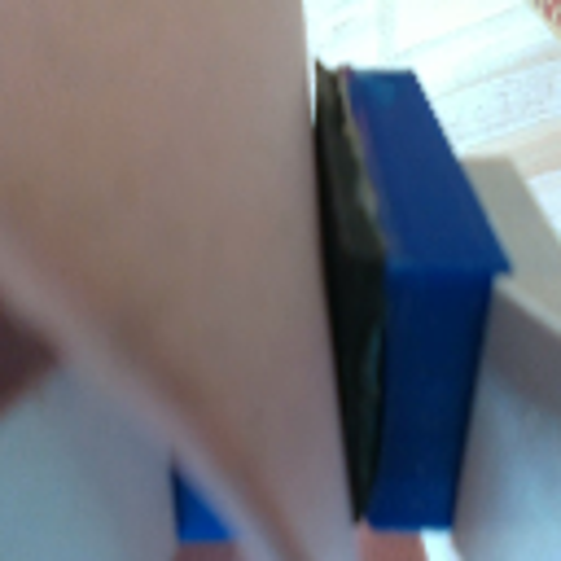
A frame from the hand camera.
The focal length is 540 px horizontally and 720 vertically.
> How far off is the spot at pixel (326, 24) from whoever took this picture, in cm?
41.2
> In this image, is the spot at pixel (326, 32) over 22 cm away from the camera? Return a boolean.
true
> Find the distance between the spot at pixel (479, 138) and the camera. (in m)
0.445
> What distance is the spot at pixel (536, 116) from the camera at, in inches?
17.2
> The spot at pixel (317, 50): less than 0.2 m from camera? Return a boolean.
false
